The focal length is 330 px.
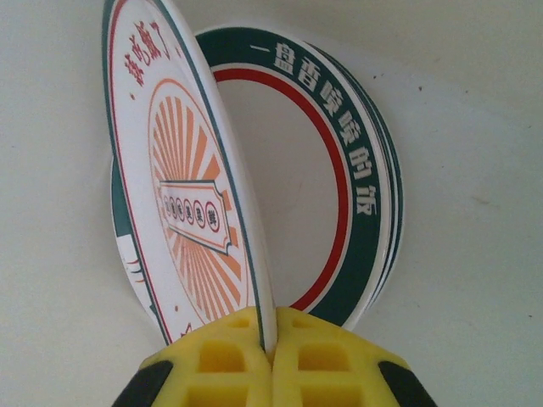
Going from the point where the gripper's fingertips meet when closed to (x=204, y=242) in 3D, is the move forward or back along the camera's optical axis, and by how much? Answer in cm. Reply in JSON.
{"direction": "forward", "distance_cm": 4.1}

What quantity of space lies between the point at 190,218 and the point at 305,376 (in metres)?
0.094

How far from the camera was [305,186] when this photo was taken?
0.530 ft

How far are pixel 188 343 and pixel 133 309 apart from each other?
164 mm

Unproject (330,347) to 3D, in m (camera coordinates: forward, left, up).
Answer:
(0.071, -0.012, -0.032)

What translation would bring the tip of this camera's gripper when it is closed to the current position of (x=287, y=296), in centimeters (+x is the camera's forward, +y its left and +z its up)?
(7.7, -0.6, -1.4)

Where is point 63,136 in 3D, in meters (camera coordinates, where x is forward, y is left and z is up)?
(0.191, 0.123, 0.037)

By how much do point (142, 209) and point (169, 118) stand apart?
0.067 m

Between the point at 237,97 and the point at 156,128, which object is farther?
the point at 237,97

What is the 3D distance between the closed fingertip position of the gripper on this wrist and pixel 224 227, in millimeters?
40

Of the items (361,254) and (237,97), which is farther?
(237,97)

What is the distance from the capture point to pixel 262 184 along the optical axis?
175mm

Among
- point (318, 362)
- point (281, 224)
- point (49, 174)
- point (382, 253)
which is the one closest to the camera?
point (318, 362)

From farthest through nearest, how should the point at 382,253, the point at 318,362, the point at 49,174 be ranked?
the point at 49,174, the point at 382,253, the point at 318,362

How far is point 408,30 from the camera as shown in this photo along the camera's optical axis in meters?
0.158

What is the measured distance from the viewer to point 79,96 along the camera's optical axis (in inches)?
7.40

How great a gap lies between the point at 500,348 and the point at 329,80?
0.452 feet

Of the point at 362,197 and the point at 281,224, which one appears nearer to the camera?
the point at 362,197

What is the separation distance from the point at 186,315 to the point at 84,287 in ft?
0.297

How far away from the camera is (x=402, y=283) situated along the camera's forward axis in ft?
0.532

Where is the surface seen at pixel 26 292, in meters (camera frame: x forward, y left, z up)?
(0.187, 0.142, -0.053)

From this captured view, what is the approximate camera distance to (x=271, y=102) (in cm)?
16.6

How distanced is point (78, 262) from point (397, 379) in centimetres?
21.2

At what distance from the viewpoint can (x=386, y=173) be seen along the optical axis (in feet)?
0.435

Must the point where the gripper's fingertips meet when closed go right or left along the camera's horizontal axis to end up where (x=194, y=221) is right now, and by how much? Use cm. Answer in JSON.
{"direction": "left", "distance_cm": 3.4}

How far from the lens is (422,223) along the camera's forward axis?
156 millimetres

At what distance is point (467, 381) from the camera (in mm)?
151
